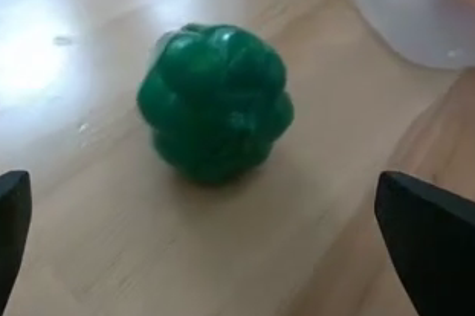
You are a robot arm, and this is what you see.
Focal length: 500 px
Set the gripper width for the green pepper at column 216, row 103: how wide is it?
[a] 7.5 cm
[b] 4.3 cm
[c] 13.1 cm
[b] 4.3 cm
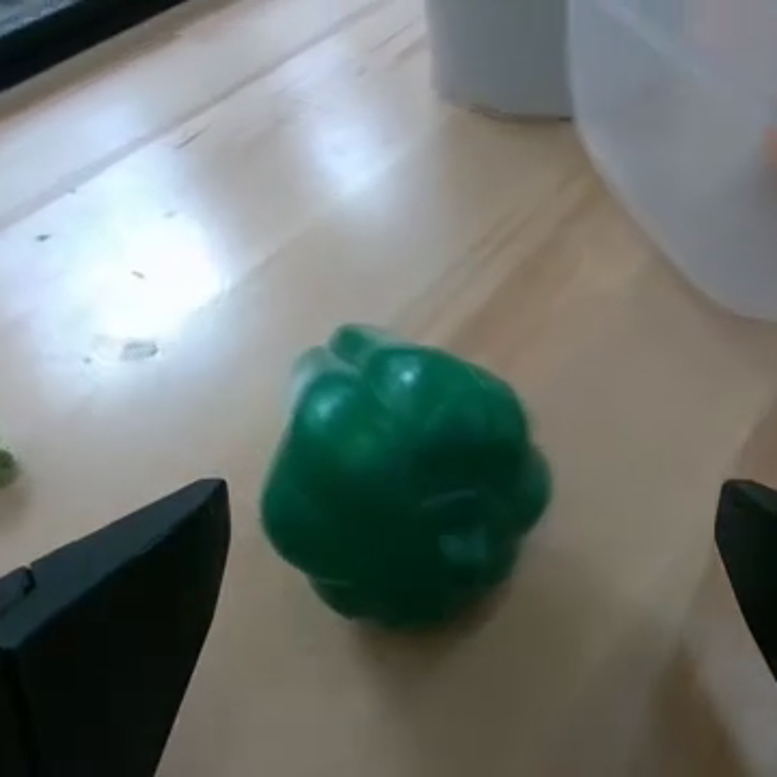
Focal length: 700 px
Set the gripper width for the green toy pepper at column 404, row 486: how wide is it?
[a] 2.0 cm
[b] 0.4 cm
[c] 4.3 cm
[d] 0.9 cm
[c] 4.3 cm
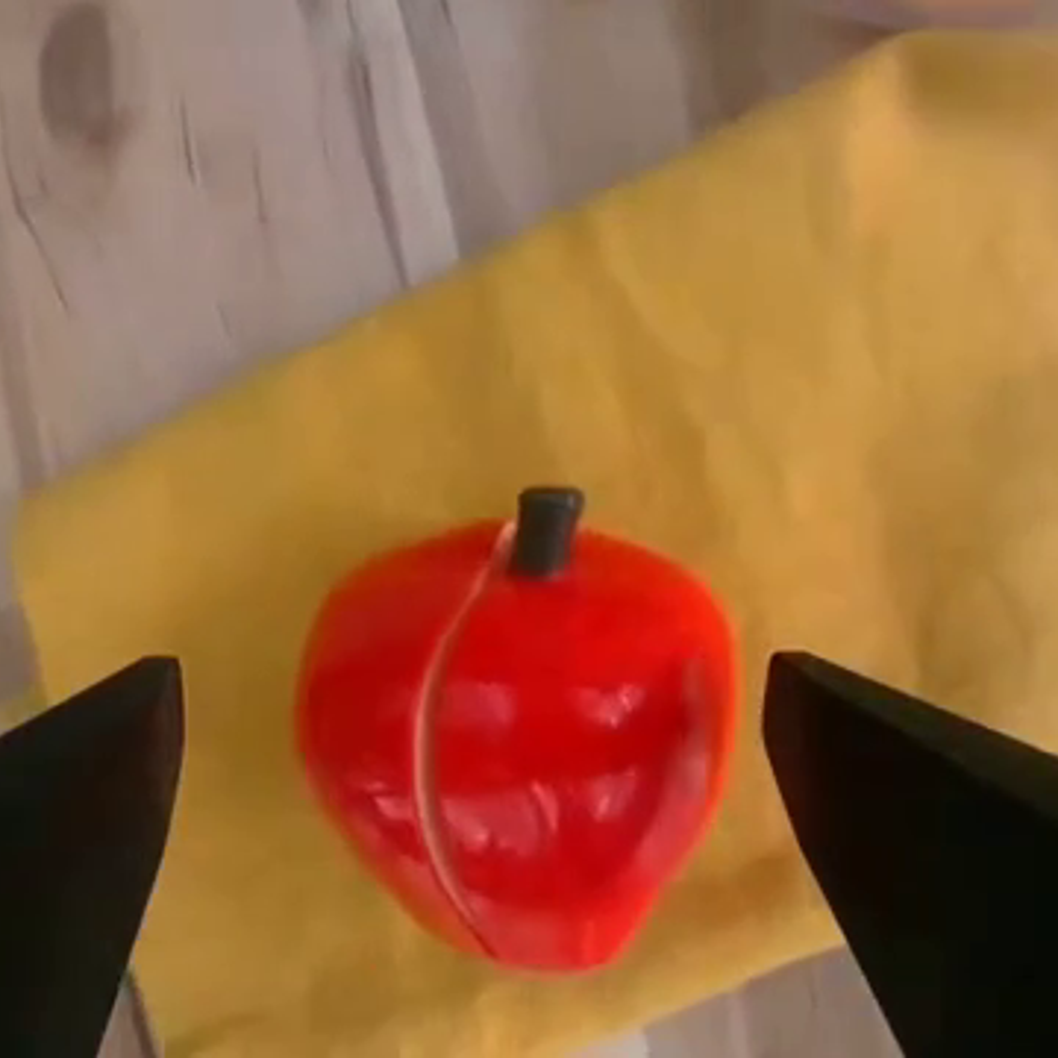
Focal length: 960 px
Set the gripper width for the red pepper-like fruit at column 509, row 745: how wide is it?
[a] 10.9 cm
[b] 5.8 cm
[b] 5.8 cm
